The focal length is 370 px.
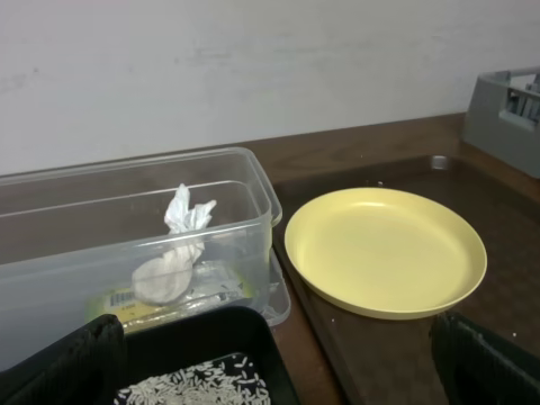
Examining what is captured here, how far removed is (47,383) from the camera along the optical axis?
7.1 centimetres

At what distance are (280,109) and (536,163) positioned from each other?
1.216ft

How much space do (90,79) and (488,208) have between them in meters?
0.545

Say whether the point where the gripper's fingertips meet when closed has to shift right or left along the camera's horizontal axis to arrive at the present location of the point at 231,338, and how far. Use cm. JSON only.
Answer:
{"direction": "left", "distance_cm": 2.9}

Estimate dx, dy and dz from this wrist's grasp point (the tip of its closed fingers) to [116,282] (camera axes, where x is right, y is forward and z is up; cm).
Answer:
(-10.4, 15.1, -2.0)

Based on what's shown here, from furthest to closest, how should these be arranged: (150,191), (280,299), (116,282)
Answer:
(150,191)
(280,299)
(116,282)

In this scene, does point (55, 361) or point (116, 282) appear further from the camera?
point (116, 282)

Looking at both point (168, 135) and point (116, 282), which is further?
point (168, 135)

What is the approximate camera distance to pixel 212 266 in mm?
262

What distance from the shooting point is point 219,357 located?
0.269 m

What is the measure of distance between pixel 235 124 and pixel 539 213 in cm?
42.9

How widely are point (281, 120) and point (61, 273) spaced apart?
1.477ft

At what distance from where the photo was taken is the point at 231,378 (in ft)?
0.836

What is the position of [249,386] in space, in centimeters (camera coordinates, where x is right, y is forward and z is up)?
(-1.4, 24.9, -12.6)

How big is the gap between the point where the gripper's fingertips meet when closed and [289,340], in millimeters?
198

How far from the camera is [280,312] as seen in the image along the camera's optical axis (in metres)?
0.299

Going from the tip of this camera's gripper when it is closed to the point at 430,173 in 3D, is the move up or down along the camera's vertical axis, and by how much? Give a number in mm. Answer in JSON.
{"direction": "up", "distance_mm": 72}

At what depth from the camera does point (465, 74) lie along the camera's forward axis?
0.650 metres

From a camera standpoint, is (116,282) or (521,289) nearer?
(116,282)

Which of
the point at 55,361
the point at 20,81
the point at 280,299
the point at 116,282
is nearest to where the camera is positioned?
the point at 55,361

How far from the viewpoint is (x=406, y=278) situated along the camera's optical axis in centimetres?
32.7

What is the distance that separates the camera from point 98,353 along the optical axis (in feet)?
0.290

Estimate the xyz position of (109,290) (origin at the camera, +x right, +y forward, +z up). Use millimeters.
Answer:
(-110, 251, -61)

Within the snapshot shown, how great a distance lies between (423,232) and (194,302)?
9.56 inches

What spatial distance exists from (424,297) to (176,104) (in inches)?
17.23

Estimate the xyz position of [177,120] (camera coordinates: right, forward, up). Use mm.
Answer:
(-144, 571, 127)

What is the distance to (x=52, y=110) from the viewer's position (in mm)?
524
